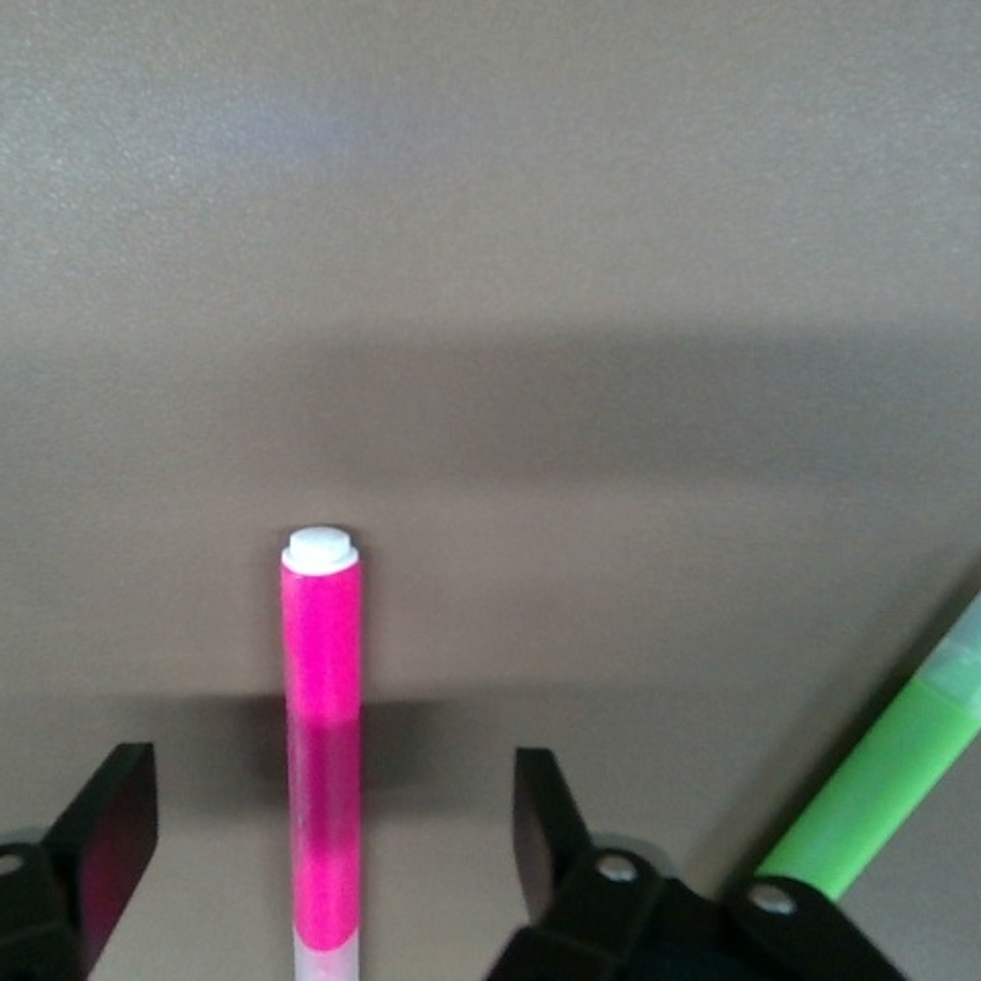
With the camera held level facing north, which way from centre lies the pink pen at (319, 746), west or east?
west
Suppose the green pen at (922, 746) got nudged directly away from the pink pen at (319, 746). Would it move to the left or right in the image?
right
I want a half-size crop that includes the green pen at (922, 746). Which half do I discard, right or left?
left
